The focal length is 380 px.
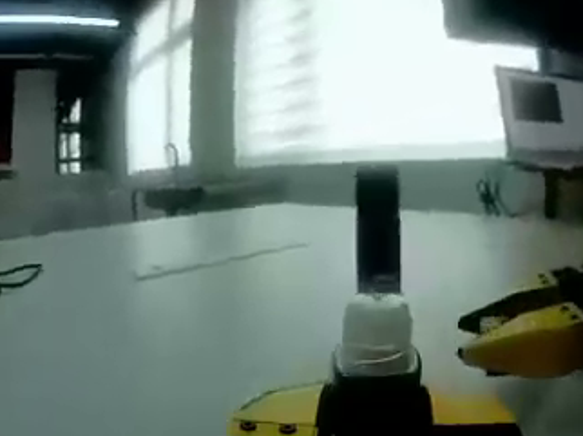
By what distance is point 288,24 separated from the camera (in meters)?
1.87

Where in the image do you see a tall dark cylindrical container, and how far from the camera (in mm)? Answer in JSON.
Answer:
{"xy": [377, 228], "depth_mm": 251}

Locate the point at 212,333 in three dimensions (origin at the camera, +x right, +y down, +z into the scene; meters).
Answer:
(-0.068, 0.096, 0.309)

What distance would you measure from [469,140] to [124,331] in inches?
48.98

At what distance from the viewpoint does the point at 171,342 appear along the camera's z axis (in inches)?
11.61

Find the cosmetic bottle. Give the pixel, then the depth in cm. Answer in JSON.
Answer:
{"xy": [375, 417], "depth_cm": 9.3}

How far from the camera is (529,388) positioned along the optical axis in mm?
181

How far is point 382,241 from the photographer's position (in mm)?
251

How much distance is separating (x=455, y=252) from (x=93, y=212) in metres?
1.33

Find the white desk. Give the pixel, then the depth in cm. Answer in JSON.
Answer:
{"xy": [89, 380], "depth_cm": 23.2}

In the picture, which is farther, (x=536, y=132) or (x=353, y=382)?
(x=536, y=132)

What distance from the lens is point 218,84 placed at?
241.9cm

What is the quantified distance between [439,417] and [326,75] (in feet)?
5.82

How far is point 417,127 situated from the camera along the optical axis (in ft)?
4.53

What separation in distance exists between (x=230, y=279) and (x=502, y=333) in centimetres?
35.9

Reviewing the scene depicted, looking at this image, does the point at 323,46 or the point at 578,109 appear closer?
the point at 578,109

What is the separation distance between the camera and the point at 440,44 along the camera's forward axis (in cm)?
124.8

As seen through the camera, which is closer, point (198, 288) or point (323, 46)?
point (198, 288)

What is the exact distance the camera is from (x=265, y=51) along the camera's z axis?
2.03 m

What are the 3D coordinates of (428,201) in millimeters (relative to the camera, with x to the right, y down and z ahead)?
(508, -62, 1372)
